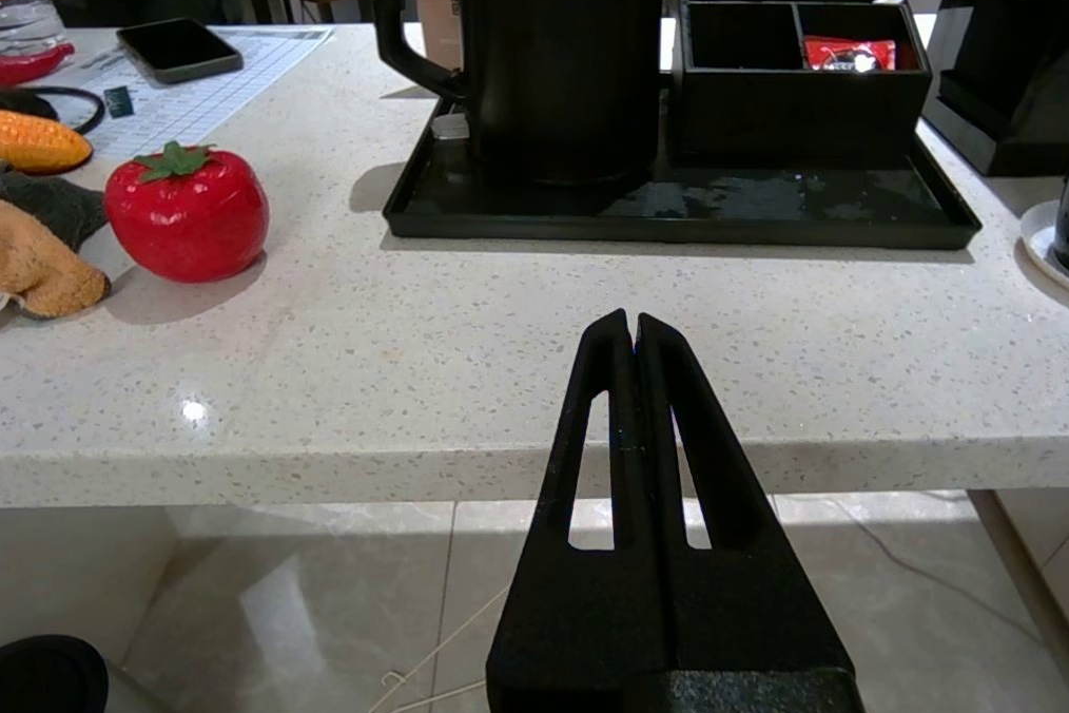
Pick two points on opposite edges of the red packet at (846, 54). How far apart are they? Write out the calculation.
Actual size ≈ 6.2 cm
Edge pixels: (807, 52), (894, 57)
Size in pixels = sqrt((894 - 807)^2 + (57 - 52)^2) = 87 px
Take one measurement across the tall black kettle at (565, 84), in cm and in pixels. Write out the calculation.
Actual size ≈ 16.2 cm
Edge pixels: (419, 84), (658, 84)
Size in pixels = 658 - 419 = 239 px
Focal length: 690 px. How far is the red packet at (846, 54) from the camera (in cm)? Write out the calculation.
Depth = focal length * actual size / size in pixels = 690 * 6.2 / 87 = 49.2 cm
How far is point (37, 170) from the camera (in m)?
0.493
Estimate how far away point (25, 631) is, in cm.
94.5
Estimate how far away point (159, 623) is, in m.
1.217
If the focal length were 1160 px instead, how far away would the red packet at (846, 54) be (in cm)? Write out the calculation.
Depth = focal length * actual size / size in pixels = 1160 * 6.2 / 87 = 82.7 cm
